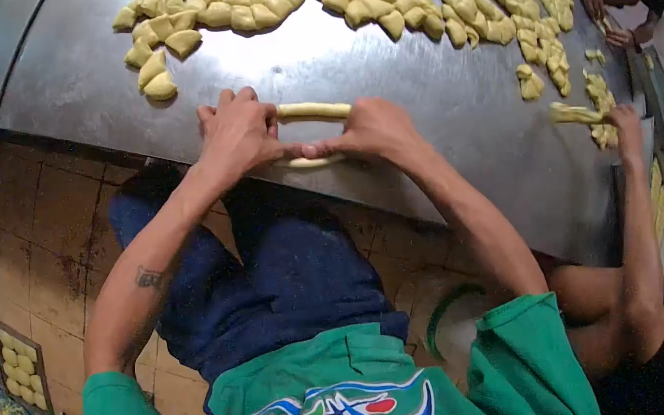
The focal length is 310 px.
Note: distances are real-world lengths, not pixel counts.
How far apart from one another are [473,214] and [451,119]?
0.185 metres

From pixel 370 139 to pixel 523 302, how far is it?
9.45 inches

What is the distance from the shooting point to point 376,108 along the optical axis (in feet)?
1.140

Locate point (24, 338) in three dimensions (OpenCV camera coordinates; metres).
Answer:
(-1.554, 0.682, 0.849)

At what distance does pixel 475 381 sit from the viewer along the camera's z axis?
9.37 inches

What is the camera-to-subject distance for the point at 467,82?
439 millimetres

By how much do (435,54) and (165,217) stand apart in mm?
447

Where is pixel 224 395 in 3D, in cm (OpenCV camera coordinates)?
(-15.0, 27.7, 36.7)

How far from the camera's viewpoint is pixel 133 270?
0.238 metres

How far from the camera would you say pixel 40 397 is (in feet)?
2.834

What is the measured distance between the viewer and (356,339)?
39.0 cm

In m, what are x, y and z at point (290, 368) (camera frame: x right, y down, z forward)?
(-0.052, 0.219, 0.374)

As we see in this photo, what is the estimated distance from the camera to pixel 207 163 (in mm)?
285

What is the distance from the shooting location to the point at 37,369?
2.872 feet

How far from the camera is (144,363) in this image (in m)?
1.112
